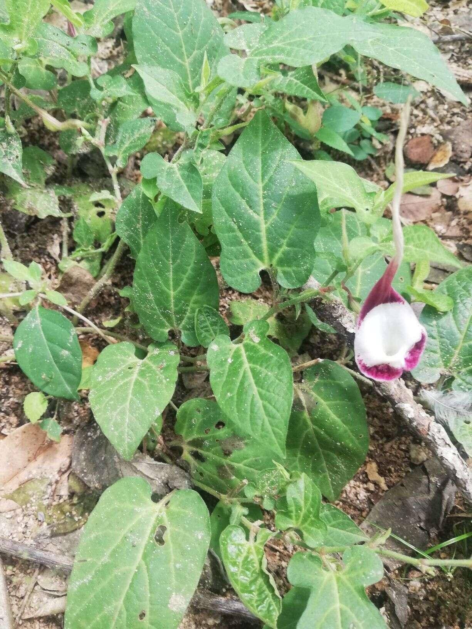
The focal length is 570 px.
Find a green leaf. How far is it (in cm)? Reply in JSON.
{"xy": [264, 210], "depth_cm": 21.1}
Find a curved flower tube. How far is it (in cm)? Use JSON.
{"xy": [388, 308], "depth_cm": 17.3}
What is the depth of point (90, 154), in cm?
27.0
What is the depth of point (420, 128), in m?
0.312
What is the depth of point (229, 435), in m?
0.223
